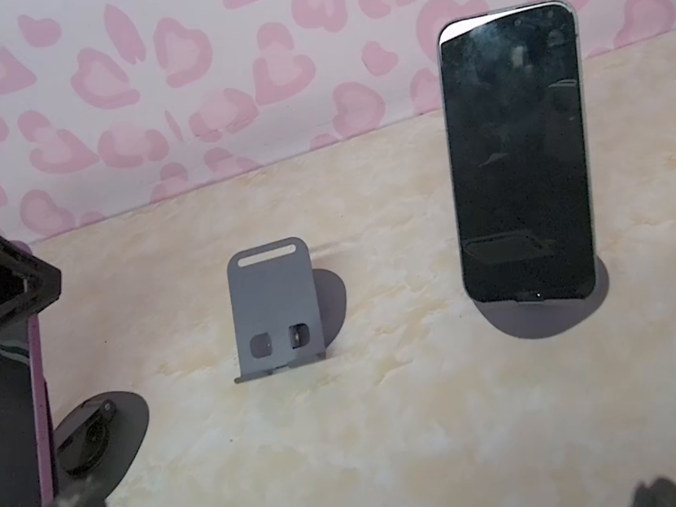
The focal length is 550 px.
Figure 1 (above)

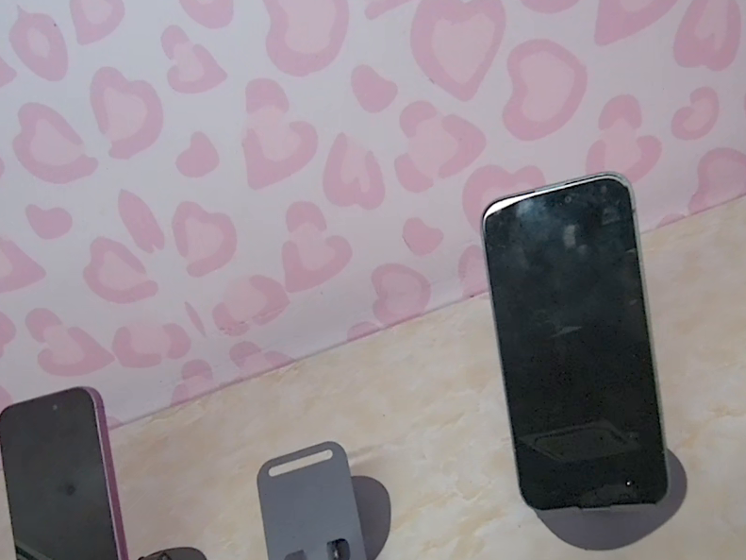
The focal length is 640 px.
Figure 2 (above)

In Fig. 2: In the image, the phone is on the right.
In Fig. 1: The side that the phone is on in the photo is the right.
